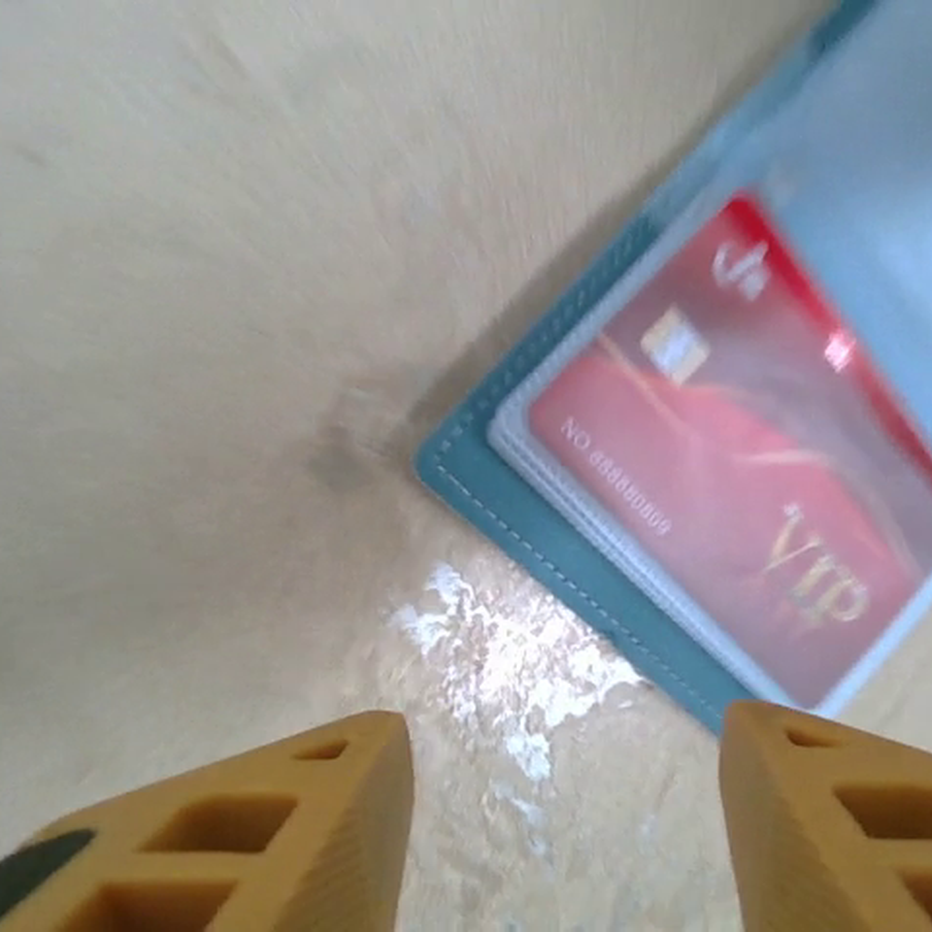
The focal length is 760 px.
Question: Direction to move the card at pixel (x=746, y=505) so it's aligned with the gripper (right/left, image frame)?
Answer: left

Question: Which vertical direction in the frame moves the gripper toward the holder at pixel (x=461, y=472)?
Answer: up

Question: Looking at the image, is the holder at pixel (x=461, y=472) to the left or to the right of the gripper's fingertips?
Answer: left

